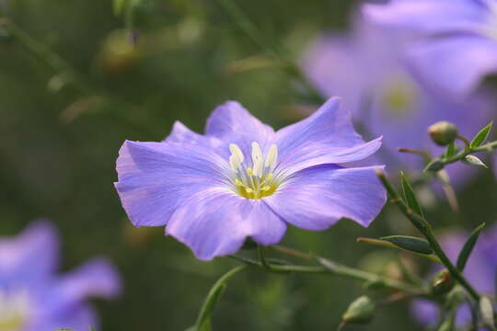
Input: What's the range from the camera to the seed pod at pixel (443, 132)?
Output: 142 millimetres from the camera.
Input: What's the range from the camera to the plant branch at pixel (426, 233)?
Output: 135 millimetres from the camera.
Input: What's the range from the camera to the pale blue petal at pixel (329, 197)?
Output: 142 millimetres from the camera.
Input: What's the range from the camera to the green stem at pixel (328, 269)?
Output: 150 millimetres from the camera.
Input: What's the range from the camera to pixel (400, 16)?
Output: 180 millimetres from the camera.
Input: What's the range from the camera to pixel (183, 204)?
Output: 143 millimetres from the camera.
